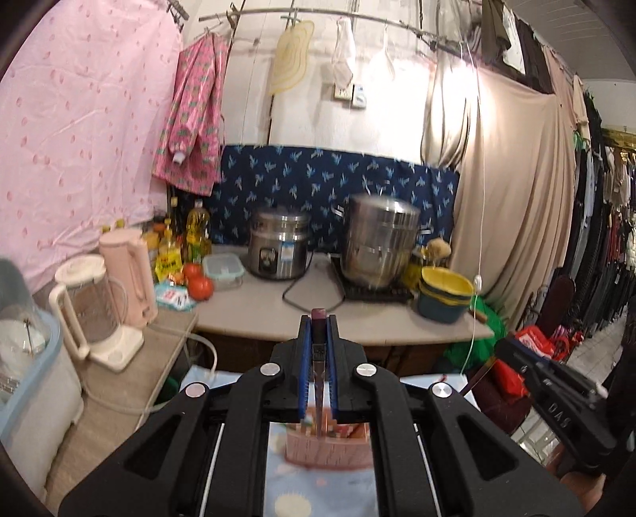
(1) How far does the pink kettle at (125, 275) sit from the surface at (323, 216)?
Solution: ~890 mm
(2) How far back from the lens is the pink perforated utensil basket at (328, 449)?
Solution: ~293 mm
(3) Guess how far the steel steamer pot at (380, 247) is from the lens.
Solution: ~809 mm
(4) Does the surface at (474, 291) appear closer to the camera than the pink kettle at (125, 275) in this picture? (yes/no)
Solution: no
